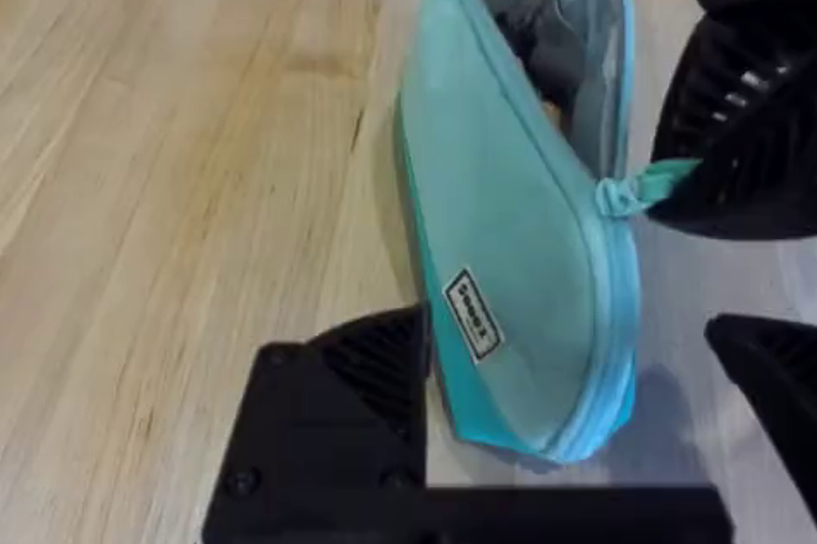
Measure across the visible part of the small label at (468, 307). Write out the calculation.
True size ≈ 3.2 cm
Opposite edges: (454, 279), (490, 351)
Apparent size = √((490 − 454)² + (351 − 279)²) = 80 px
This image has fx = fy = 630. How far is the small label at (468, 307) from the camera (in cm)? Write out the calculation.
Depth = focal length × true size ÷ apparent size = 630 × 3.2 ÷ 80 = 25.2 cm
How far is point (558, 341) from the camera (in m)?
0.208
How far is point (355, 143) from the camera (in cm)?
32.6
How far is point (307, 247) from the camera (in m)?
0.293
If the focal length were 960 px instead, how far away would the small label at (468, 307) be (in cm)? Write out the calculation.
Depth = focal length × true size ÷ apparent size = 960 × 3.2 ÷ 80 = 38.4 cm
